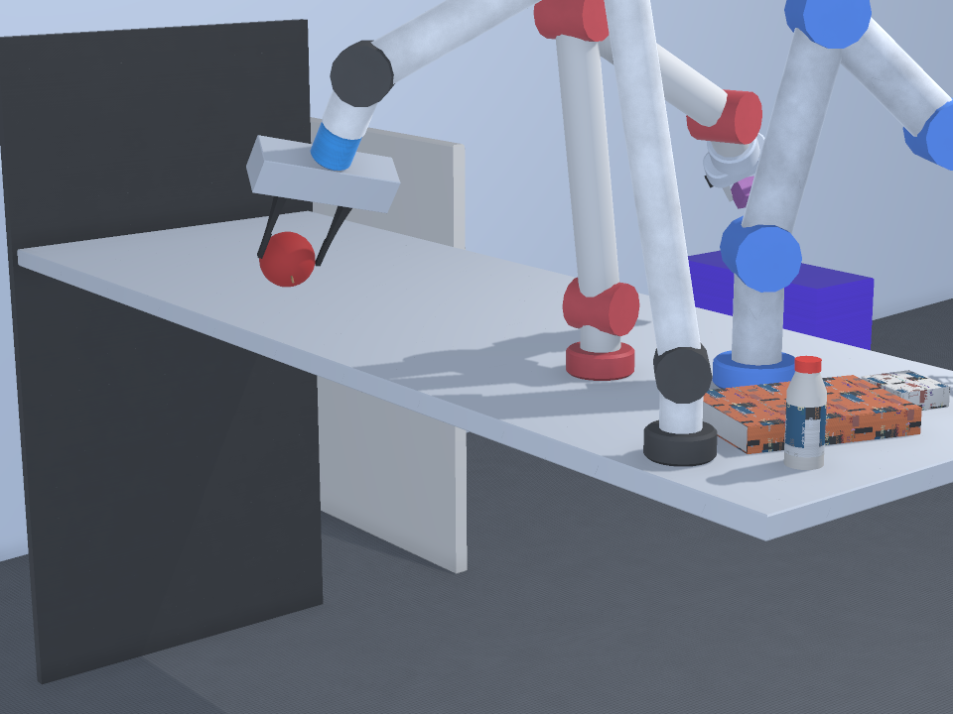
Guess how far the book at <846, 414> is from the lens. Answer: ~2.19 m
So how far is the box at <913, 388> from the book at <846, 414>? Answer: ~0.17 m
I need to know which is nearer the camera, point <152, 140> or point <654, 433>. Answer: point <654, 433>
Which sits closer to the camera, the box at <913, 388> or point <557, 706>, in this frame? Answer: the box at <913, 388>
